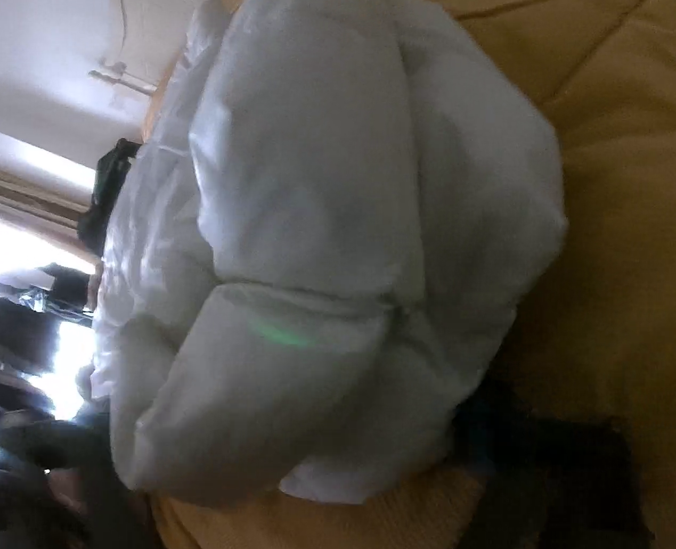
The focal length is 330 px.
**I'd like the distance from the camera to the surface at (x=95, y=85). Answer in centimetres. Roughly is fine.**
I'd say 132 cm.

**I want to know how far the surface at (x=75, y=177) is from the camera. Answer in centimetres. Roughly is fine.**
Maybe 155 cm.

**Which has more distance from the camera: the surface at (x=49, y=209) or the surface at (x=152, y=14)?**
The surface at (x=49, y=209) is more distant.

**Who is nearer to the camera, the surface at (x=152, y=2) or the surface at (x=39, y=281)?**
Pretty sure it's the surface at (x=152, y=2).

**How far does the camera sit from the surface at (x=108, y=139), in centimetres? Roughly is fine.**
Around 167 cm.

